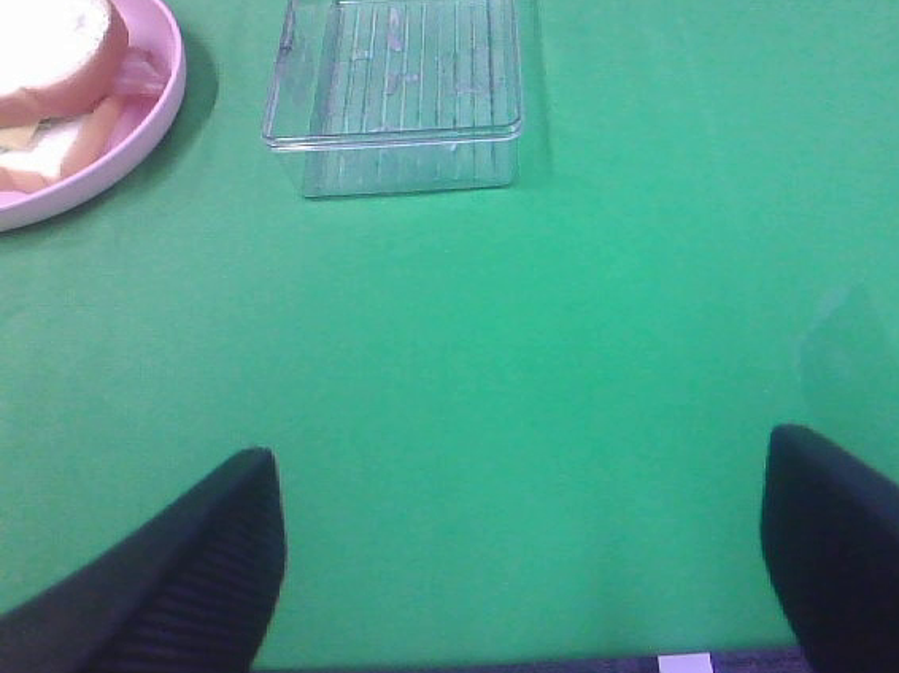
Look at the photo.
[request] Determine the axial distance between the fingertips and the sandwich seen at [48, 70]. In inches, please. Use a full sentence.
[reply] Ignoring sideways offset, the sandwich seen at [48, 70] is ahead of the fingertips along the tool axis by 13.4 in.
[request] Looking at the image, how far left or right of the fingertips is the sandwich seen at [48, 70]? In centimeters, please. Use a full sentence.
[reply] The off-center distance of the sandwich seen at [48, 70] from the gripper centerline is 23.6 cm left.
